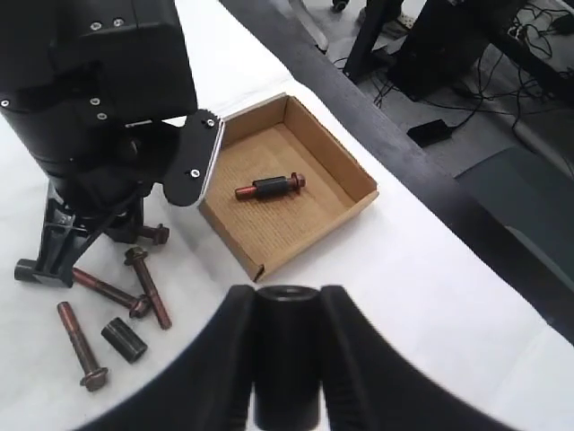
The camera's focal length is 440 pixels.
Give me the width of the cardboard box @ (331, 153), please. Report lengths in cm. 16.2
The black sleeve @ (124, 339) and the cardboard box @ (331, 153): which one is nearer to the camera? black sleeve
